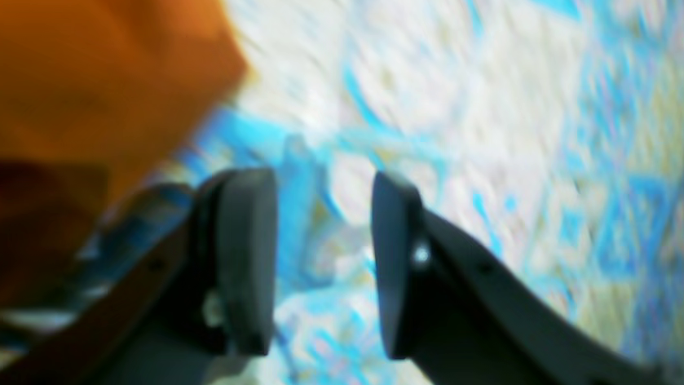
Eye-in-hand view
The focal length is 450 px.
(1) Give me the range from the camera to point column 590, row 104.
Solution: ~33.2 cm.
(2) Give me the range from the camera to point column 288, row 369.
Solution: ~23.0 cm.
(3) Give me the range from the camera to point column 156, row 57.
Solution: ~12.4 cm.
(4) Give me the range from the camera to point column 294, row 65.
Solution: ~20.3 cm.
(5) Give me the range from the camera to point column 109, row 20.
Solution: ~11.6 cm.
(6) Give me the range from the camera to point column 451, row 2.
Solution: ~24.7 cm.
